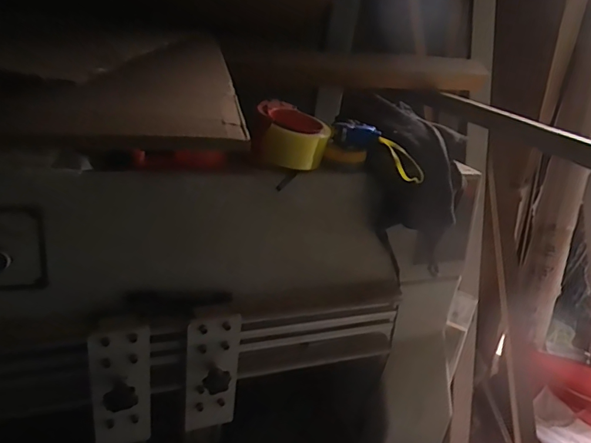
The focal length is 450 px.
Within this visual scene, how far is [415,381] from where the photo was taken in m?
0.854

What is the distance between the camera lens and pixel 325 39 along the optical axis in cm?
116.1

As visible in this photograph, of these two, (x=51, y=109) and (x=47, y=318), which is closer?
(x=51, y=109)

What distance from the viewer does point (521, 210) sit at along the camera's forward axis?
1.437 metres

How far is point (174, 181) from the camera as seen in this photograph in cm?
57.7

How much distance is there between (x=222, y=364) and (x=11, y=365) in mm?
260

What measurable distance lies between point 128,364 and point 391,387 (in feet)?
1.616

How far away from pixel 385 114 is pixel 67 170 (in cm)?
47.0

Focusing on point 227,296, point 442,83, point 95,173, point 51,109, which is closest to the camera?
point 51,109

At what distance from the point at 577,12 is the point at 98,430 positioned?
146.1cm

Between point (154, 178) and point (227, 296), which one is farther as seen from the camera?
point (227, 296)

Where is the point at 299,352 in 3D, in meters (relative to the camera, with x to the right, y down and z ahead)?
(0.006, 0.210, 0.727)

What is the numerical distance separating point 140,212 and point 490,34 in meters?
0.821

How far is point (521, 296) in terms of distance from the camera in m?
1.407

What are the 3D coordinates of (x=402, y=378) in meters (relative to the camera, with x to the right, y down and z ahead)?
(0.201, 0.294, 0.847)

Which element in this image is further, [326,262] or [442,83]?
[442,83]

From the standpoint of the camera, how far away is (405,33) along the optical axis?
121.9 centimetres

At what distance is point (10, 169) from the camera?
439mm

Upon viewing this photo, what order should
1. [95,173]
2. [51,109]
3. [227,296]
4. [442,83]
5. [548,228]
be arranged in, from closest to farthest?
[51,109], [95,173], [227,296], [442,83], [548,228]

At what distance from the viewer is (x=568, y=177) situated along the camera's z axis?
52.46 inches

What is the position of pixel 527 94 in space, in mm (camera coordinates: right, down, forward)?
(651, -357, 1271)

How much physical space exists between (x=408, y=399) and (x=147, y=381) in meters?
0.497

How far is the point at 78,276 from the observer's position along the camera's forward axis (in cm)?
57.1
